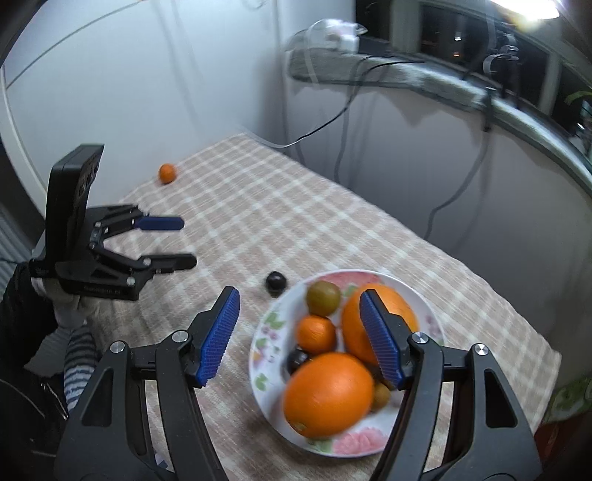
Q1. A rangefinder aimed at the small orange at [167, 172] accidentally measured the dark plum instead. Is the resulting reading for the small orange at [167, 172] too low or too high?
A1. too low

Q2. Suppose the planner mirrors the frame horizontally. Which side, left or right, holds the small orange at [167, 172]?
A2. right

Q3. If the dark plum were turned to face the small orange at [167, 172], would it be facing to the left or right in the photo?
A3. left

